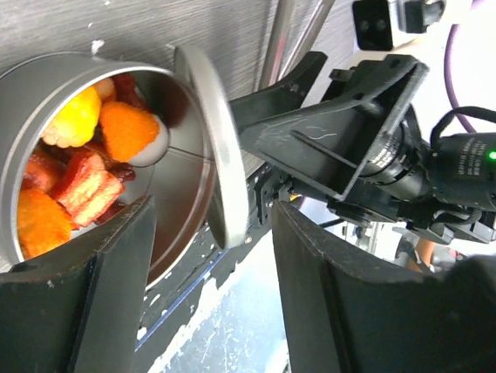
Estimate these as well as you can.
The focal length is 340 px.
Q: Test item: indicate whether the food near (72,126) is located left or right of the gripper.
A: left
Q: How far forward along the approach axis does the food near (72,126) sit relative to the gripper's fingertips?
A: 3.0 cm
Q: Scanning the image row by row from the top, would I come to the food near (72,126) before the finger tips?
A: yes
